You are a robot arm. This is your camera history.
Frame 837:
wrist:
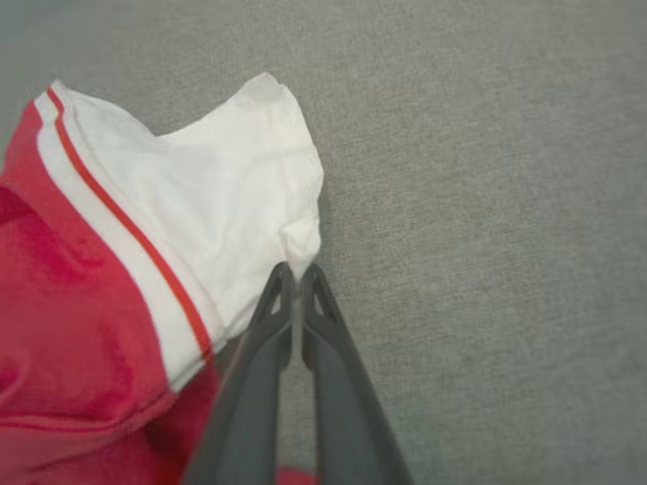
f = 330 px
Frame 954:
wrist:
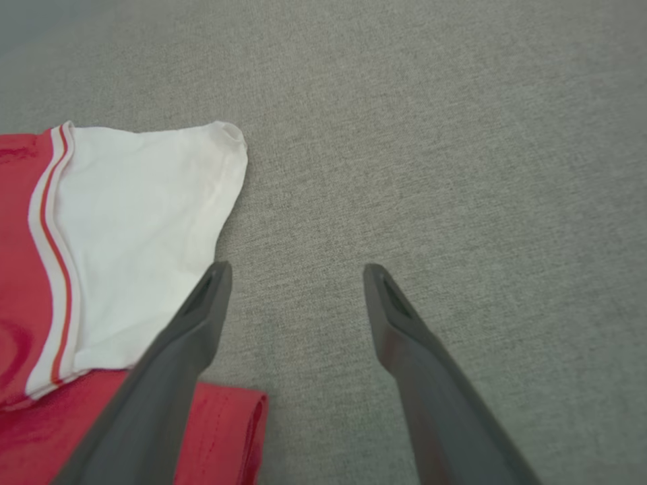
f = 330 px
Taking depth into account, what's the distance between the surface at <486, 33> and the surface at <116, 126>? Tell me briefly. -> roughly 0.222 metres
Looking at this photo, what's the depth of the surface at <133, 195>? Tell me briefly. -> Approximately 0.164 metres.
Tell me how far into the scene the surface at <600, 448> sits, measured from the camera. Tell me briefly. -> About 0.117 metres from the camera.
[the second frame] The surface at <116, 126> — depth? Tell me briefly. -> The camera is 0.191 metres from the surface at <116, 126>.
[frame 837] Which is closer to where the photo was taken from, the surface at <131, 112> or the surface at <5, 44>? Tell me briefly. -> The surface at <131, 112> is closer to the camera.
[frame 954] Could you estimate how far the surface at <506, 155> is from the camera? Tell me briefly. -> Maybe 0.157 metres.
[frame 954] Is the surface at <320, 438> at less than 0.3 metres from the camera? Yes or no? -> yes
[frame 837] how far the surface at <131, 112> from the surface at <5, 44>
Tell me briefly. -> ~0.205 metres
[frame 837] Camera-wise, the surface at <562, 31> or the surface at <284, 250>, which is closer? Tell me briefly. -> The surface at <284, 250> is closer to the camera.
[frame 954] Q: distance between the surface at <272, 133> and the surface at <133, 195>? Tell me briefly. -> Straight line: 0.081 metres.
